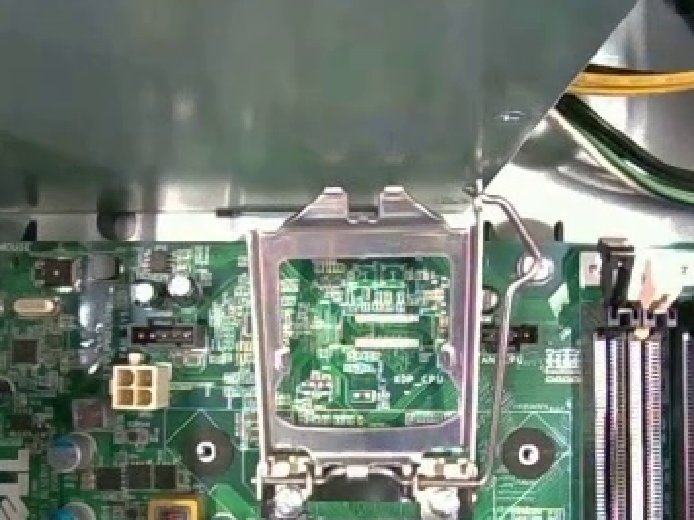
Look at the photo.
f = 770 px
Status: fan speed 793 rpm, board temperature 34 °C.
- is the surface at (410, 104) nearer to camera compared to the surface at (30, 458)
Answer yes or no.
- yes
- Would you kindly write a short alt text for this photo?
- An open metal socket frame with a wire lever stands over a green circuit board, with memory slots to the right and a grey surface above.
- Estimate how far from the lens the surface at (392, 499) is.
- 0.175 m
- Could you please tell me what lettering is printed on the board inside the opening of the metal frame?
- The white lettering appears to read "EDP_CPU".
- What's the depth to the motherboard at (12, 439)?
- 0.179 m
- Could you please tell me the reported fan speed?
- The reported fan speed is 793 rpm.
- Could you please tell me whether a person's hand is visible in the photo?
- No, there is no person's hand visible in the photo.
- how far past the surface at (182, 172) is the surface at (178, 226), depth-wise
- 0.037 m
